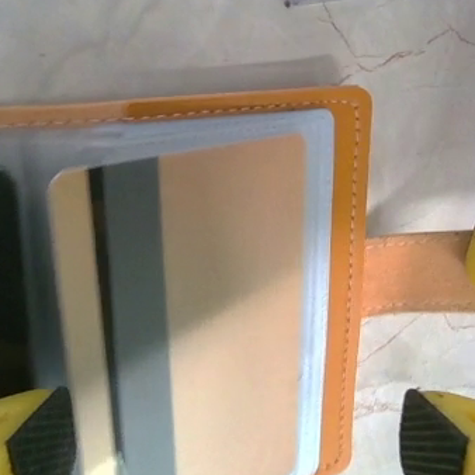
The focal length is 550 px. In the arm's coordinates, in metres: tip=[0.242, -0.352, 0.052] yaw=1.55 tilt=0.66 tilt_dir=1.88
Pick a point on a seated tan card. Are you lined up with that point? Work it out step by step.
Seated tan card: pixel (226, 294)
Going straight down, the gripper lands at: (183, 375)
Offset right in the image ~ 0.010 m
Offset up in the image ~ 0.014 m
Image right, in the arm's axes = (cos(yaw), sin(yaw)) = (cos(1.55), sin(1.55)) = (0.021, 1.000)
Image up, in the arm's axes = (-sin(yaw), cos(yaw)) = (-1.000, 0.021)
Move = offset right * image right + offset up * image up = 0.010 * (0.021, 1.000) + 0.014 * (-1.000, 0.021) = (-0.014, 0.010) m
Target = tip + move = (0.242, -0.352) + (-0.014, 0.010) = (0.228, -0.342) m
Distance to move = sqrt((-0.014)**2 + 0.010**2) = 0.017 m
Lined up (within 0.02 m)? 0.017 < 0.02, so yes
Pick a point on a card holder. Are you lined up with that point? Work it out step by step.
Card holder: pixel (354, 224)
Going straight down, the gripper lands at: (183, 375)
Offset right in the image ~ 0.049 m
Offset up in the image ~ 0.021 m
Image right, in the arm's axes = (cos(yaw), sin(yaw)) = (cos(1.55), sin(1.55)) = (0.021, 1.000)
Image up, in the arm's axes = (-sin(yaw), cos(yaw)) = (-1.000, 0.021)
Move = offset right * image right + offset up * image up = 0.049 * (0.021, 1.000) + 0.021 * (-1.000, 0.021) = (-0.020, 0.049) m
Target = tip + move = (0.242, -0.352) + (-0.020, 0.049) = (0.222, -0.303) m
Distance to move = sqrt((-0.020)**2 + 0.049**2) = 0.053 m
Lined up (within 0.02 m)? 0.053 >= 0.02, so no
